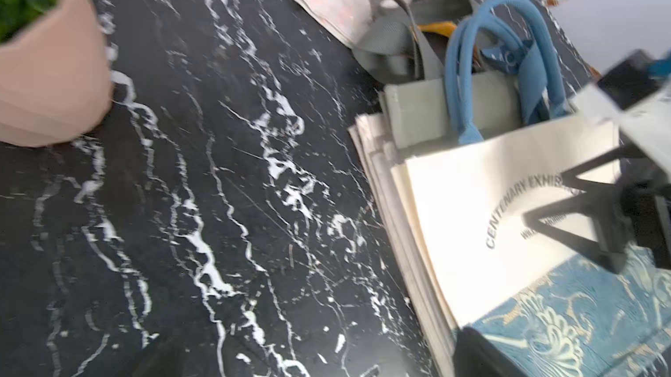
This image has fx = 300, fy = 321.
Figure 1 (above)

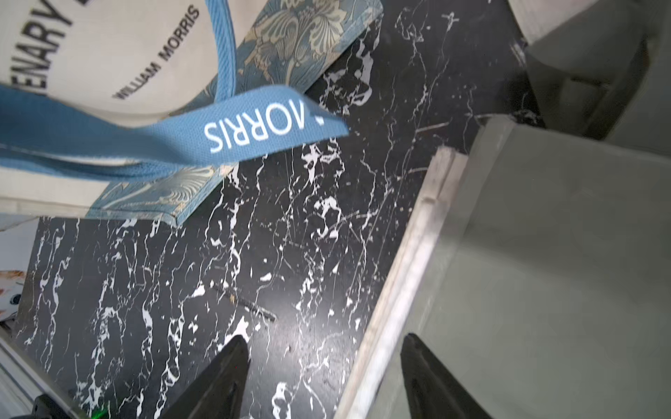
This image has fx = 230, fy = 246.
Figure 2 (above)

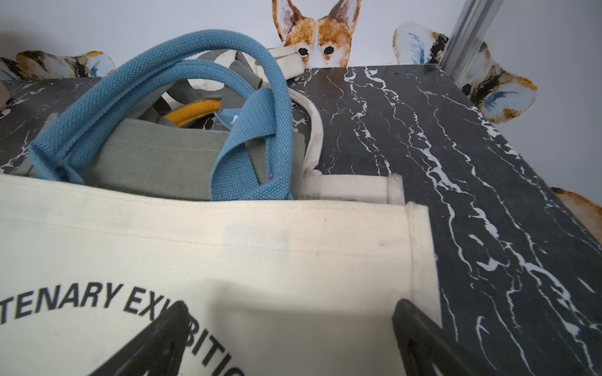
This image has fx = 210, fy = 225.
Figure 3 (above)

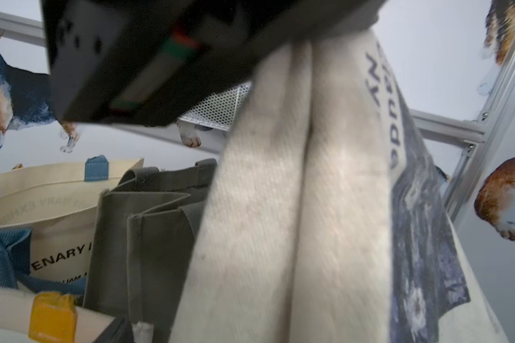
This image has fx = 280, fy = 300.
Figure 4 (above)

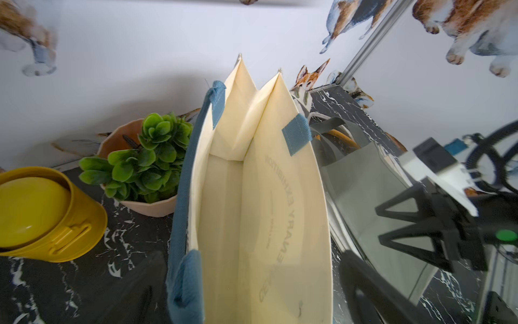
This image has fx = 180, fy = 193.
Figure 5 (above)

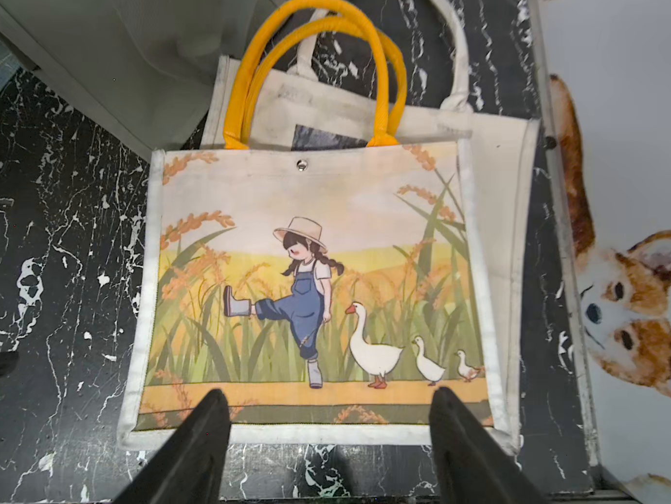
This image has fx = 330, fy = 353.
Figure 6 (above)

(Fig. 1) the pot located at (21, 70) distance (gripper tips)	21.5 centimetres.
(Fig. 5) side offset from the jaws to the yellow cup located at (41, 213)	Left: 23.2 centimetres.
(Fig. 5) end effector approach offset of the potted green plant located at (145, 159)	12.7 centimetres.
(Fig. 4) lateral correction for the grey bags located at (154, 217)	Left.
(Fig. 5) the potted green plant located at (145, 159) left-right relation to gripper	Left.
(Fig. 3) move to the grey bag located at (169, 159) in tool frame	Left: 9.1 centimetres, up: 3.8 centimetres and forward: 8.3 centimetres.
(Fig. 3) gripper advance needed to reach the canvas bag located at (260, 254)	2.6 centimetres.
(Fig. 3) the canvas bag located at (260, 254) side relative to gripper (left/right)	Left.
